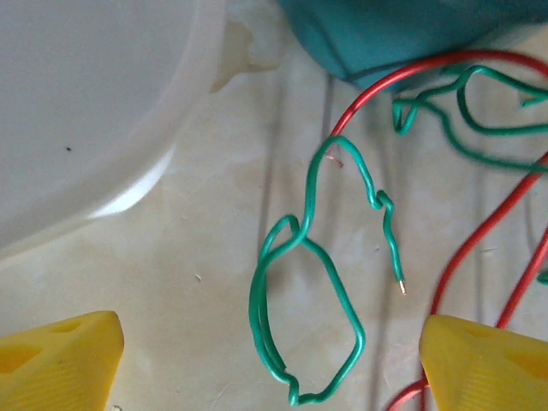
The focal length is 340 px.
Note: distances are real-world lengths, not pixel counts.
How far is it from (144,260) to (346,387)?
0.083 meters

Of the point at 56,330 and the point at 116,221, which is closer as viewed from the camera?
the point at 56,330

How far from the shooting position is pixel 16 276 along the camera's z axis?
102 mm

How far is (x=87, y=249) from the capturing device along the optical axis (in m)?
0.108

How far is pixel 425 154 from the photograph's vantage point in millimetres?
144

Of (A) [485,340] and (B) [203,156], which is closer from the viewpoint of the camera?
(A) [485,340]

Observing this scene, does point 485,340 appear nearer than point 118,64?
Yes

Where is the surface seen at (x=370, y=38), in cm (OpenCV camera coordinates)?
(3.2, -5.3, 10.5)

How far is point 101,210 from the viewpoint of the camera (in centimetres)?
11.1

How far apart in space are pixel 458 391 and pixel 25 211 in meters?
0.131

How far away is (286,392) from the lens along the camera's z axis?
0.114 m

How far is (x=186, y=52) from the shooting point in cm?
12.8

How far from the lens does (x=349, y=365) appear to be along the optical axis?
12.1 centimetres

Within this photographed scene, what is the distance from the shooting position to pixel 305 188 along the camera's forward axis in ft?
0.423

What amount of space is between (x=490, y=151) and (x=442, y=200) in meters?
0.037

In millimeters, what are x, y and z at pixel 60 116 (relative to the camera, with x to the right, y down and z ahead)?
(-71, -31, 113)

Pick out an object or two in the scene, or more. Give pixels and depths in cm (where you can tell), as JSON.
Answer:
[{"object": "cables", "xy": [255, 317]}, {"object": "bench", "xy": [198, 247], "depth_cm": 11.6}]

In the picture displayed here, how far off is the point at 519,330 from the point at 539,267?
0.097ft
